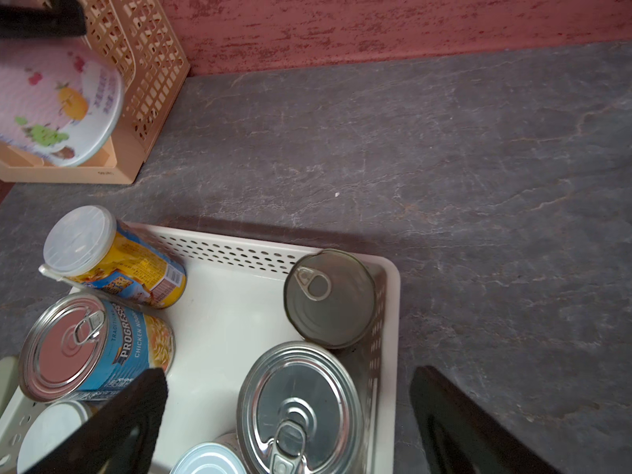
1. The gripper needs to line up with the pink can located at (37, 93); what side-to-side move does that take, in mm? A rough figure will do. Write numbers in words.
one hundred thirty millimetres left
2. pointing at the silver-topped can located at (301, 422): required horizontal and vertical move
Give it in mm. A rough figure will do. Write numbers in words.
ten millimetres right / ninety-nine millimetres down
3. How far in the gripper's pointing direction does the pink can located at (37, 93) lie beyond the fingertips, in mm? A rough figure will do. Write numbers in words.
ninety-one millimetres
